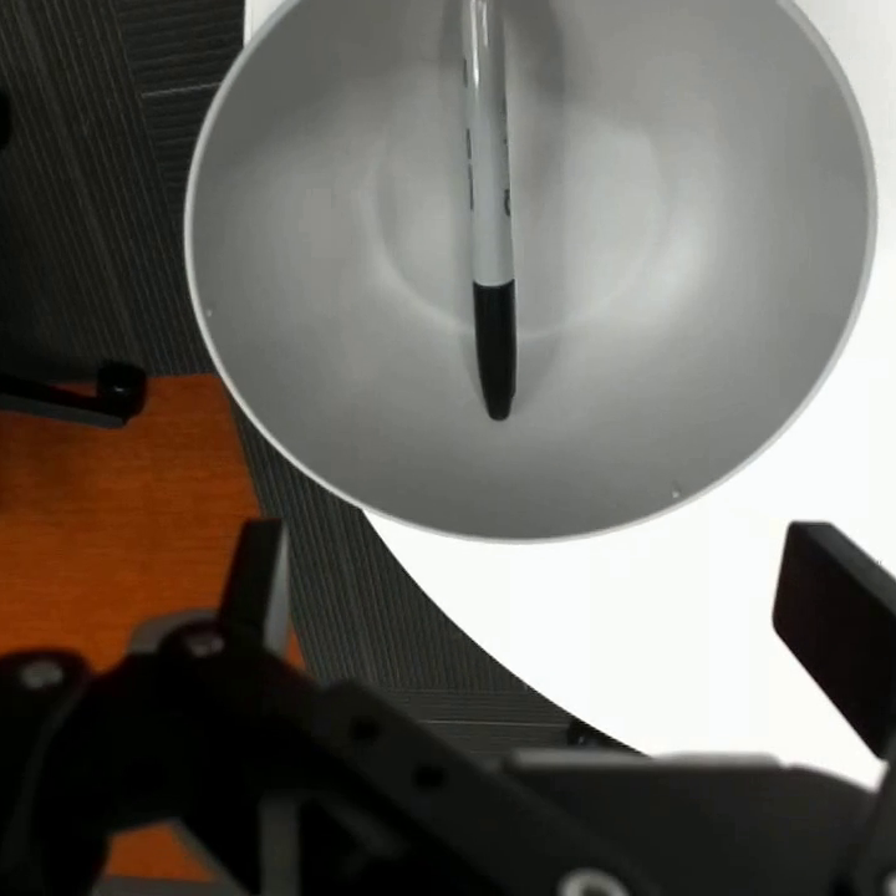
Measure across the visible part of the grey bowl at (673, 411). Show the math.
True size ≈ 17.8 cm
Edge pixels: (187, 270), (870, 270)
Size in the image = 870 - 187 = 683 px
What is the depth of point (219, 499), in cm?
128.5
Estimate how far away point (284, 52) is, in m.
0.226
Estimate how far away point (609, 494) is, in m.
0.284
